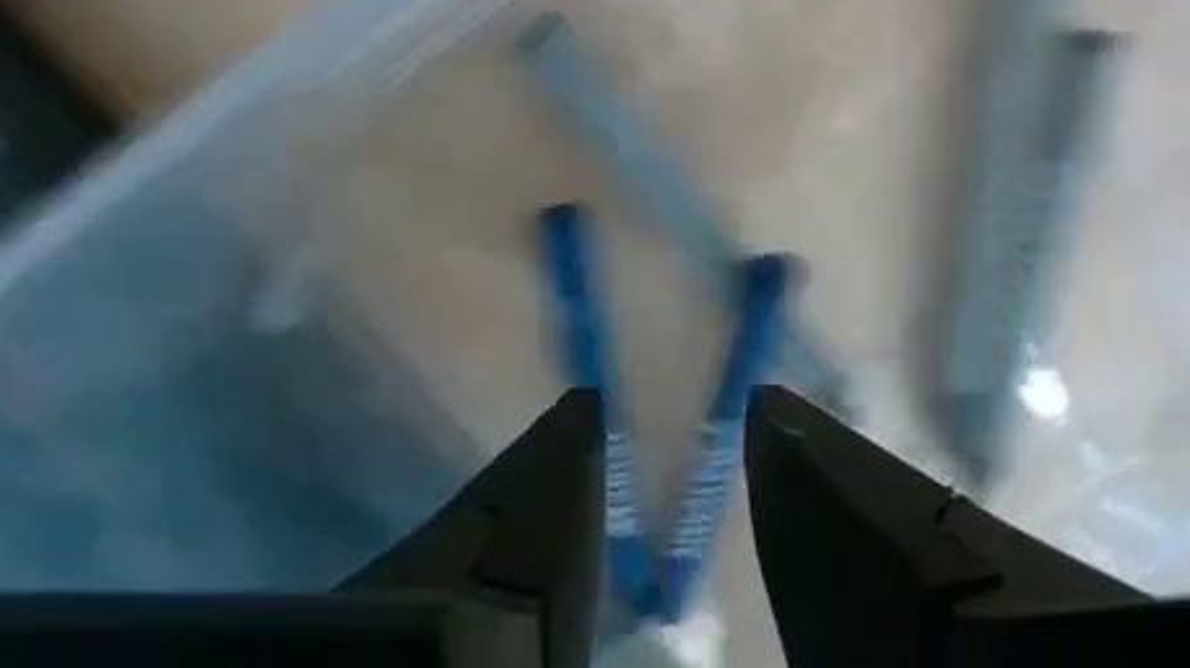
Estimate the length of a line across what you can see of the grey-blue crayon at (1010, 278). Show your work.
Physical size ~ 8.0 cm
Edge pixels: (960, 449), (1083, 33)
Apparent size = sqrt((1083 - 960)**2 + (449 - 33)**2) = 434 px
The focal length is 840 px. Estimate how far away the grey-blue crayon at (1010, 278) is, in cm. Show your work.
Depth = focal length * physical size / apparent size = 840 * 8.0 / 434 = 15.5 cm
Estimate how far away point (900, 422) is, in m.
0.163
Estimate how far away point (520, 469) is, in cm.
7.8
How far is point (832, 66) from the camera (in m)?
0.133
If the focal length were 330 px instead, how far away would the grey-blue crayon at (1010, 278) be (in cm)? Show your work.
Depth = focal length * physical size / apparent size = 330 * 8.0 / 434 = 6.1 cm
